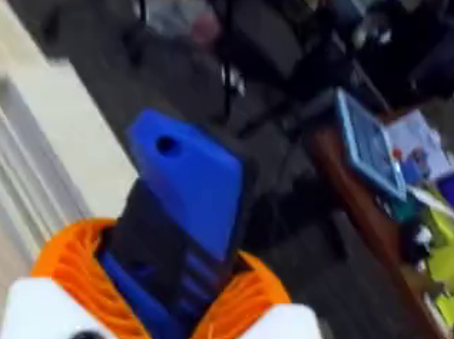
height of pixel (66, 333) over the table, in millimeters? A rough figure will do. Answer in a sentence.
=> Its height is 237 mm.
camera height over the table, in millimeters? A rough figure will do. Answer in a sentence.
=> The camera is at 329 mm.
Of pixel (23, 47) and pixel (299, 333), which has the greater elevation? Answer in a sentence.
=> It's pixel (299, 333).
